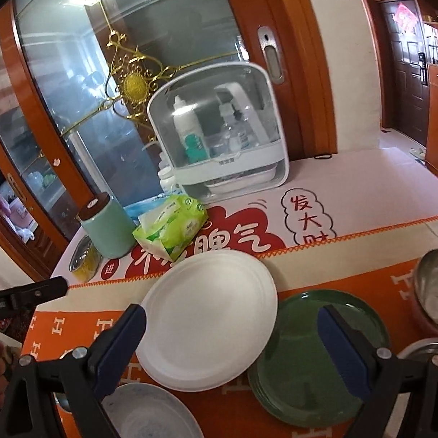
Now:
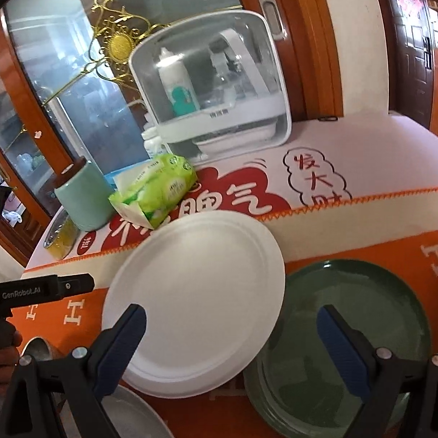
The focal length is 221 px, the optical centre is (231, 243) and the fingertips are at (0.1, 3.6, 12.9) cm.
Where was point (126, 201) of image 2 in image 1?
[149, 238]
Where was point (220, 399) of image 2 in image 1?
[230, 393]
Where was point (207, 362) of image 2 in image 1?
[220, 365]
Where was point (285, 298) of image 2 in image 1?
[277, 320]
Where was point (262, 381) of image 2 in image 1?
[263, 379]
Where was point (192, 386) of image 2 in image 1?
[206, 383]
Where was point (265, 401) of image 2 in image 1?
[266, 394]
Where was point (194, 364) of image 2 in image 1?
[209, 366]
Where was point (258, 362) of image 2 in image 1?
[258, 365]
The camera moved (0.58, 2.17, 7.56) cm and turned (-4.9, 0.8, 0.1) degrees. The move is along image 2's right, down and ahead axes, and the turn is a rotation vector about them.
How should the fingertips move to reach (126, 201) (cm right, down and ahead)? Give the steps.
Match in image 1: (149, 238)
Lens distortion: too large to triangulate
Depth ≈ 31.2 cm
Right of the camera ≈ -16.4 cm
Down from the camera ≈ -6.6 cm
Offset = (right, down, depth) − fingertips = (-16.4, -6.6, 31.2) − (0.1, 3.6, 12.9) = (-16.5, -10.2, 18.3) cm
Between the fingers? no
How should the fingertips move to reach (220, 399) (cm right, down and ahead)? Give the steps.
Match in image 1: (230, 393)
Lens distortion: too large to triangulate
Depth ≈ 16.3 cm
Right of the camera ≈ -1.0 cm
Down from the camera ≈ 14.1 cm
Offset = (right, down, depth) − fingertips = (-1.0, 14.1, 16.3) − (0.1, 3.6, 12.9) = (-1.1, 10.5, 3.4) cm
Between the fingers? no
